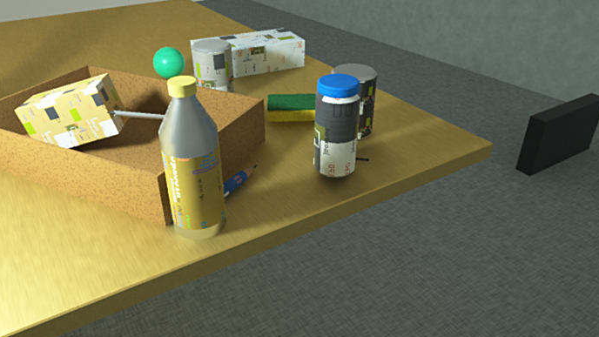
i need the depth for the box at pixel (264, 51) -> ~1064mm.
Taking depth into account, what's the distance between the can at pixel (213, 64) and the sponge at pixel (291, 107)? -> ~167mm.
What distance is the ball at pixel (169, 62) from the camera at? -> ~1014mm.
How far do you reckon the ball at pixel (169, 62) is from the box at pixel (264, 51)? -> ~204mm.
